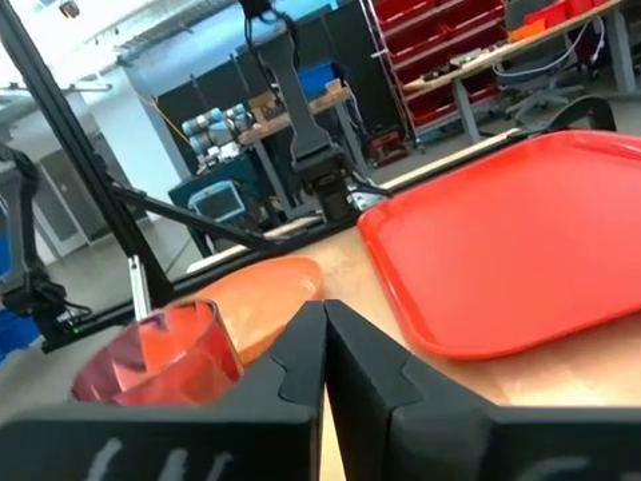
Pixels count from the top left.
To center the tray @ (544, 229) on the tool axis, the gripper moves 270 millimetres right and 90 millimetres down.
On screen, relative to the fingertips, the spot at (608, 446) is lower.
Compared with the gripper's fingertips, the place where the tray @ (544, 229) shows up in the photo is higher.
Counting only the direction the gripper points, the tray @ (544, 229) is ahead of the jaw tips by 336 millimetres.
